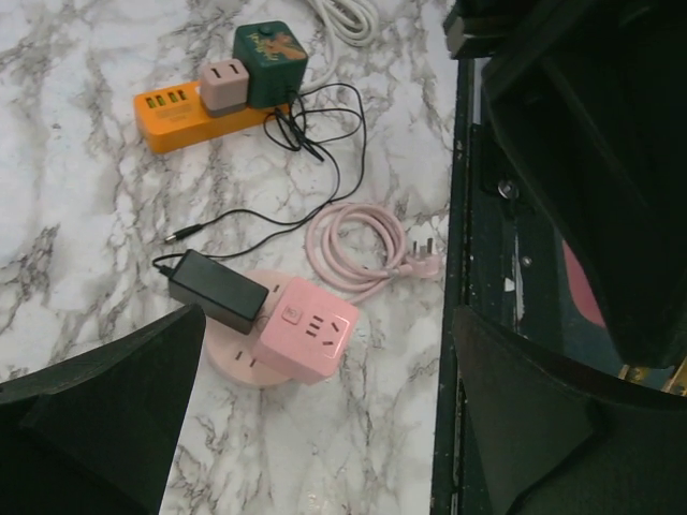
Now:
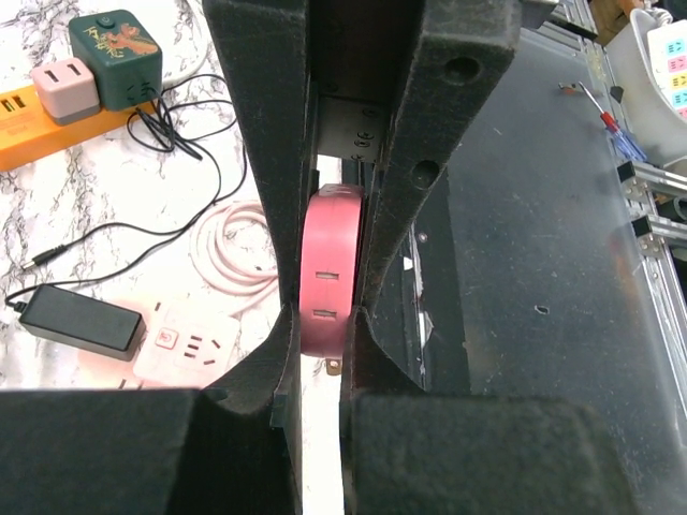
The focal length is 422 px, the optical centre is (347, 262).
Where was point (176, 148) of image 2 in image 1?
[302, 148]
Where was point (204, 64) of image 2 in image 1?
[332, 77]
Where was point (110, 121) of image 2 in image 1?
[249, 119]
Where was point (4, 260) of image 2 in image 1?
[150, 230]
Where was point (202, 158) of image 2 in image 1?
[324, 160]
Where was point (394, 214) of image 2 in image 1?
moved
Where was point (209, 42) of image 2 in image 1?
[340, 57]
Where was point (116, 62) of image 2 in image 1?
[270, 64]
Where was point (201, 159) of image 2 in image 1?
[323, 160]
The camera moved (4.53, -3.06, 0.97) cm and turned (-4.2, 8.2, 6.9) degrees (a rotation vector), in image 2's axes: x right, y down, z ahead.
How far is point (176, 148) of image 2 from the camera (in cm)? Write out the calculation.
Same point in image 1: (302, 148)
Lens distortion: small
Without the rotation = (302, 148) rotated by (4.2, -8.2, -6.9) degrees = (222, 121)
Disparity in x = 222 - 176 = 46 px
Pixels from centre = 222 - 347 = -125 px
Depth = (focal length * move right - pixels from centre * move ahead) / disparity = (422 * 4.53 - (-125) * 0.97) / 46 = (1911.66 - (-121.25)) / 46 = 2032.91 / 46 = 44.2 cm
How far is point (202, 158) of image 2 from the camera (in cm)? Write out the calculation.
Same point in image 1: (324, 160)
Lens distortion: small
Without the rotation = (324, 160) rotated by (4.2, -8.2, -6.9) degrees = (247, 132)
Disparity in x = 247 - 202 = 45 px
Pixels from centre = 247 - 347 = -100 px
Depth = (focal length * move right - pixels from centre * move ahead) / disparity = (422 * 4.53 - (-100) * 0.97) / 45 = (1911.66 - (-97)) / 45 = 2008.66 / 45 = 44.6 cm
